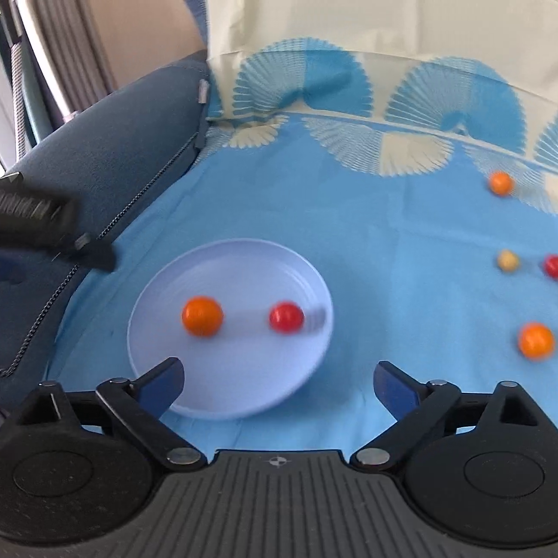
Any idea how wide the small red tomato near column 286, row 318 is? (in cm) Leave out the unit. 3.1
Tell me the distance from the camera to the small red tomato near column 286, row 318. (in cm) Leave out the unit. 28.2
